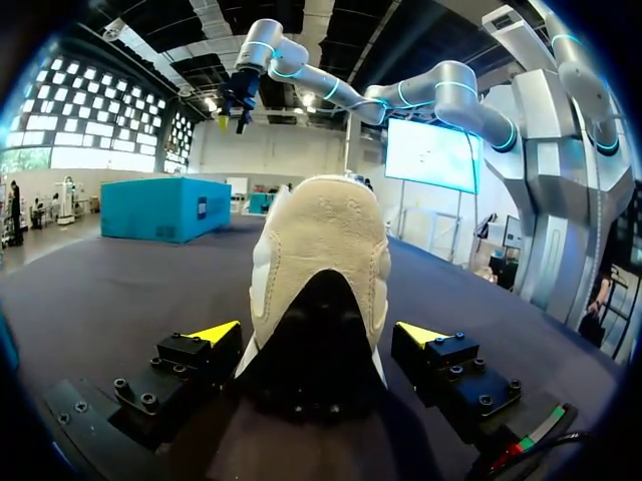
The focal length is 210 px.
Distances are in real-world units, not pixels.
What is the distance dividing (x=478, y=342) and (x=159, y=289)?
34.9cm

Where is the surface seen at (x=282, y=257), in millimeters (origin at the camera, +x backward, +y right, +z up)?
(-85, -15, -5)

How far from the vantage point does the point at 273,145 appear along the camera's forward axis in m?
6.100

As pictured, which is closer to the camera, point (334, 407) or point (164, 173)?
point (334, 407)

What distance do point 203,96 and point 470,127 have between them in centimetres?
691.4

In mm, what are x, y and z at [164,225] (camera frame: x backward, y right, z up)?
(-360, -327, 41)

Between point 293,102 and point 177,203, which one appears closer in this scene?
point 177,203

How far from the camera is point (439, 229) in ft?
10.147

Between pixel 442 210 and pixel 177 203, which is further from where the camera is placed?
pixel 442 210

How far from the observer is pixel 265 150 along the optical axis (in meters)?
6.074

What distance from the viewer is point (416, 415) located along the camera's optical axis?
3.35 inches

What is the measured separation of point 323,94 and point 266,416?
832mm

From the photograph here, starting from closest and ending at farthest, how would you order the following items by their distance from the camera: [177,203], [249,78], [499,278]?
[177,203] → [249,78] → [499,278]

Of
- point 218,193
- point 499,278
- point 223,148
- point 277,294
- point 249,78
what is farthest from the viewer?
point 223,148

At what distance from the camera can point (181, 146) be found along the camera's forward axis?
203.84 inches

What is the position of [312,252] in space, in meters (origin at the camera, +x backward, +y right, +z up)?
(-0.083, -0.003, -0.003)

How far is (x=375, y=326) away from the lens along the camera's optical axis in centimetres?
8.8

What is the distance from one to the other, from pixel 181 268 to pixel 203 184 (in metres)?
0.277

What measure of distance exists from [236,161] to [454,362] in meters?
6.944

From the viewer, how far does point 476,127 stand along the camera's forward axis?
382 mm

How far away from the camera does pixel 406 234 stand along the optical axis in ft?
13.218

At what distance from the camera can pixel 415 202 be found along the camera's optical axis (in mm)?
3661

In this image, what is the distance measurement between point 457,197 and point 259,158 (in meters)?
5.600
